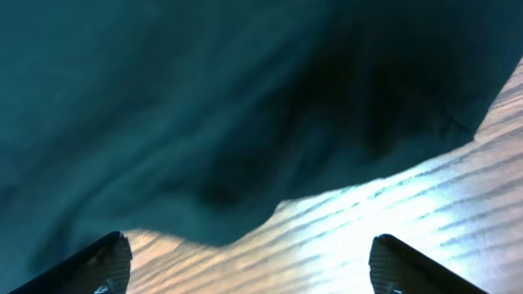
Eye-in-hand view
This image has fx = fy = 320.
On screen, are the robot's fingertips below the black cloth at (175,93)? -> Yes
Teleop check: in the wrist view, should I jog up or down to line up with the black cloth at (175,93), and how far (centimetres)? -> 2 cm up
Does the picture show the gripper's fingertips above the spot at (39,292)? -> Yes
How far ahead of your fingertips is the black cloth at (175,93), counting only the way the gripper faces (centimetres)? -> 8 cm
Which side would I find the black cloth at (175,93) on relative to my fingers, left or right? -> Left
